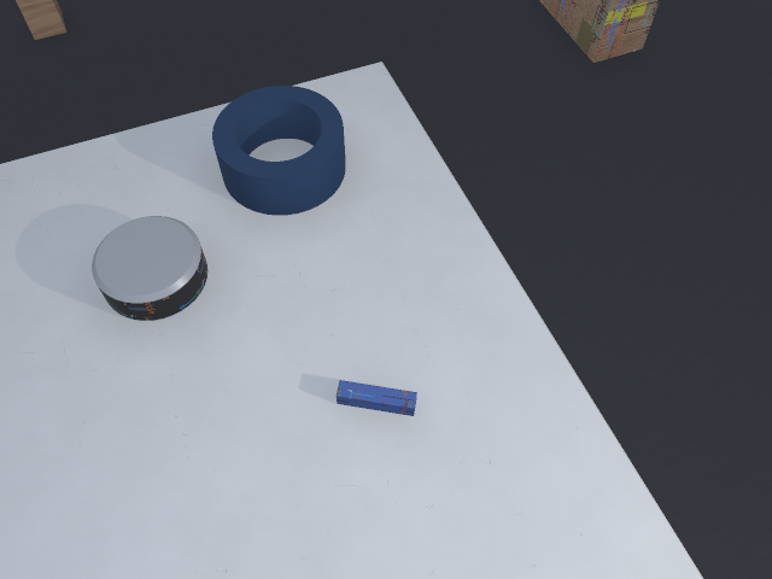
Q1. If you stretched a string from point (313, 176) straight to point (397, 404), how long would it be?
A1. 21.1cm

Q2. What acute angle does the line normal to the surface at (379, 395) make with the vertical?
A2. 1°

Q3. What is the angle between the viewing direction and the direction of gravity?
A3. 34°

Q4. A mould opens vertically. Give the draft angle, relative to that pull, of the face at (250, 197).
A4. 0°

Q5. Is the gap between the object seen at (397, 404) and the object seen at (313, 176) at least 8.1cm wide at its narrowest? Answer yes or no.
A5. yes

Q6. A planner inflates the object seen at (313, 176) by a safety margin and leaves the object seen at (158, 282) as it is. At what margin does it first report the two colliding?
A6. 5.8cm

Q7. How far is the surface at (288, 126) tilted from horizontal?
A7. 90°

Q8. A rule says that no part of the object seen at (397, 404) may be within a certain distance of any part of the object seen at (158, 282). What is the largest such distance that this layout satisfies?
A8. 14.2cm

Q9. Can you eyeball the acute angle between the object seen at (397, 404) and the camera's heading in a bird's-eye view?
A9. 80°

